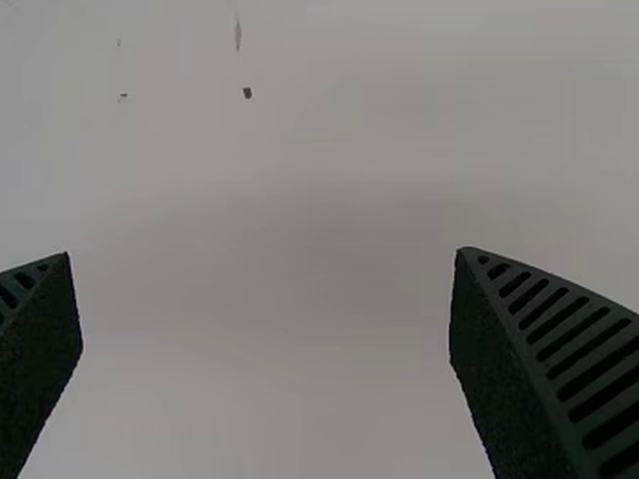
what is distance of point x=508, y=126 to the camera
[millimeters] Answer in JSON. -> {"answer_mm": 319}
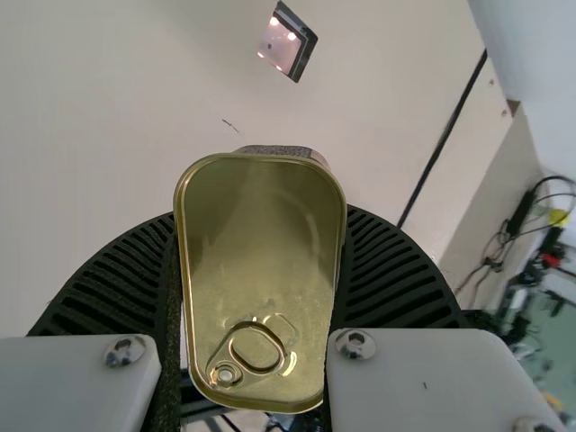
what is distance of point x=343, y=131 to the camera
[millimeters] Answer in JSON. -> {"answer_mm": 438}
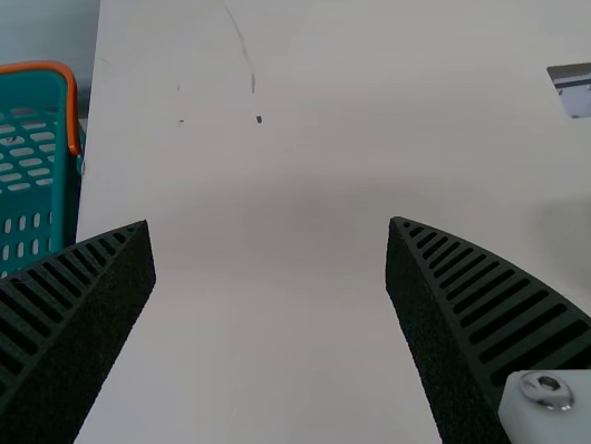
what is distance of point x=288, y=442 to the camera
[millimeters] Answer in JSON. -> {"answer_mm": 237}
